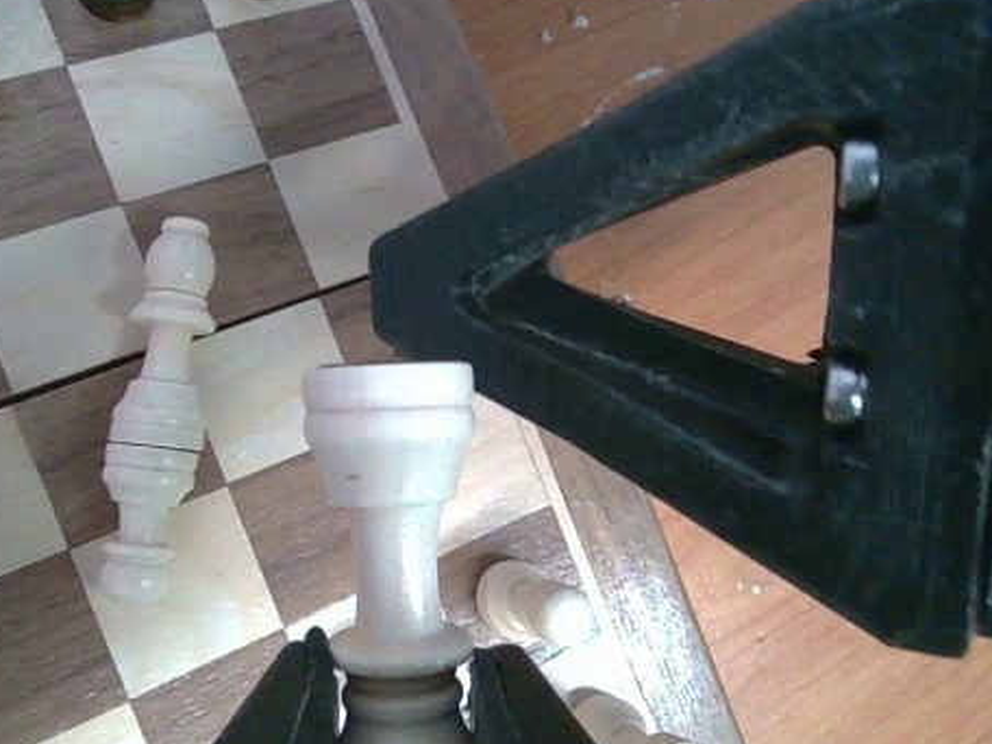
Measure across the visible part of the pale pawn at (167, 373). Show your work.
Actual span: about 7.1 cm
Edge pixels: (125, 599), (197, 221)
Span in pixels = sqrt((197 - 125)^2 + (599 - 221)^2) = 385 px
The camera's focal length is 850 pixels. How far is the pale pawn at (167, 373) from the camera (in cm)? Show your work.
Distance from the camera = focal length * actual span / span in pixels = 850 * 7.1 / 385 = 15.7 cm
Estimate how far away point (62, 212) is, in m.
0.161
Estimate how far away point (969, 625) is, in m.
0.078
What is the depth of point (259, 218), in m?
0.171
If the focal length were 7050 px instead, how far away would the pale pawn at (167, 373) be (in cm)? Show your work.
Distance from the camera = focal length * actual span / span in pixels = 7050 * 7.1 / 385 = 130.0 cm
